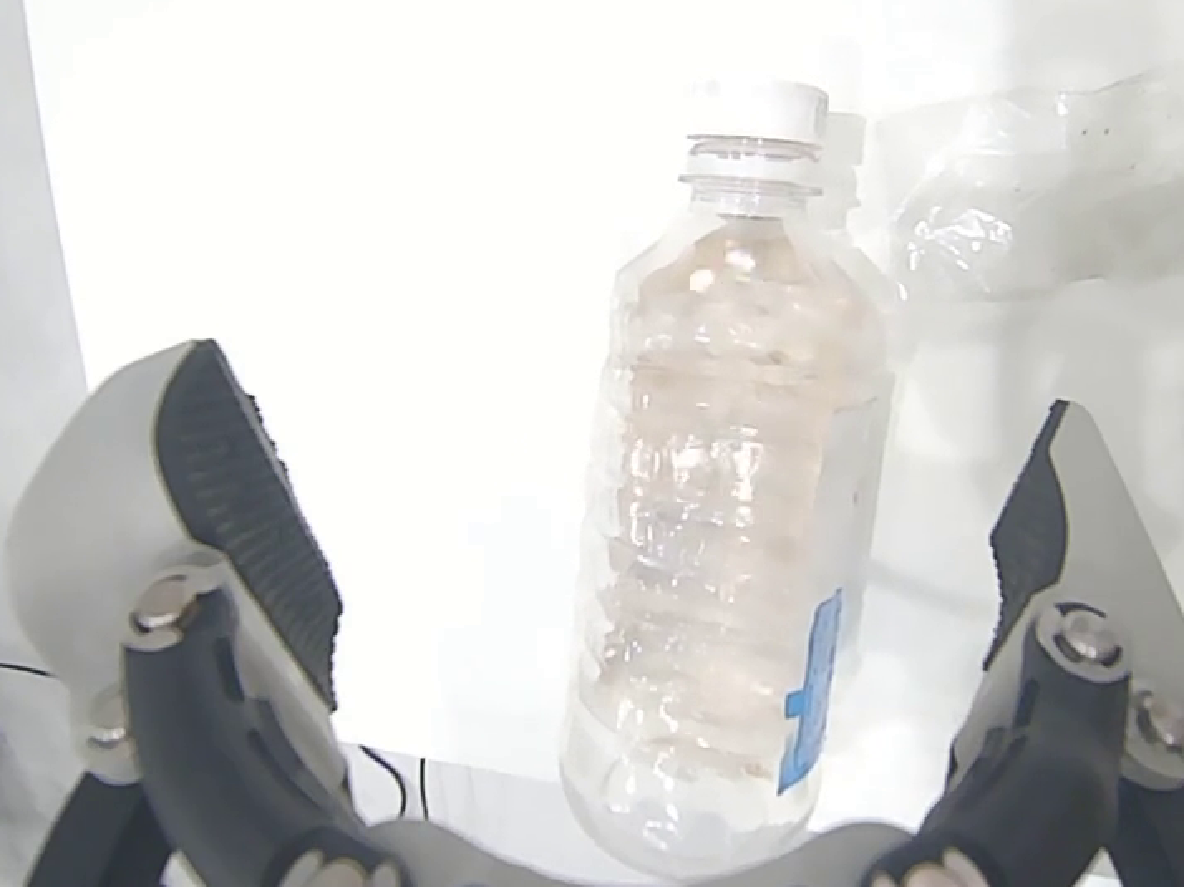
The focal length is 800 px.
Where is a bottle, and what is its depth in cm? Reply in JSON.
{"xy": [747, 342], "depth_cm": 19.6}
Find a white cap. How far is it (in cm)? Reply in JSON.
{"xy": [776, 110], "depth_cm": 17.9}
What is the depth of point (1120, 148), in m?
0.178
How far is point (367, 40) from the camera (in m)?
0.228
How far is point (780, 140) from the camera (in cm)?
18.3
